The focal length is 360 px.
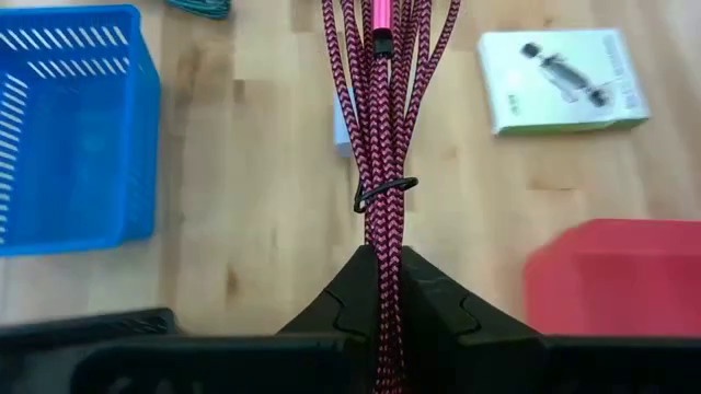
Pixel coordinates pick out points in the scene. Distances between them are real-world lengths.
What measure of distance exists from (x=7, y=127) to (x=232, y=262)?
0.18m

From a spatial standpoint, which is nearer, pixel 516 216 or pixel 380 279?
pixel 380 279

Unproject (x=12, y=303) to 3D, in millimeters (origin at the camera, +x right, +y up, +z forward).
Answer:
(-215, -65, 222)

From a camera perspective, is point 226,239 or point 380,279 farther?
point 226,239

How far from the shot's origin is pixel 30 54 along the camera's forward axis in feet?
0.78

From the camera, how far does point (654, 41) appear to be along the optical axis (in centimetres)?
30.7

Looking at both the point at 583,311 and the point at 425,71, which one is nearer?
the point at 425,71

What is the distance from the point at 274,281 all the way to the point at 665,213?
29.3cm

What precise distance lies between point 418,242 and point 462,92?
12.8 centimetres

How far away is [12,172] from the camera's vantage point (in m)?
0.24

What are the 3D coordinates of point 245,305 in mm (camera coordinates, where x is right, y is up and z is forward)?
(-70, -69, 231)

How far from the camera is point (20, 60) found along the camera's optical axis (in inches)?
9.49

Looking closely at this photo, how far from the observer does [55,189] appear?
0.24 metres

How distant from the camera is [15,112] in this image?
0.800 feet

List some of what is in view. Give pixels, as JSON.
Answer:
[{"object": "thin tie", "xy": [383, 195]}]

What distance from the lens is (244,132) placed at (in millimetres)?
262

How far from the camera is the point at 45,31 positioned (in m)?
0.23

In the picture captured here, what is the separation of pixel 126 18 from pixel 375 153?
21.7 cm
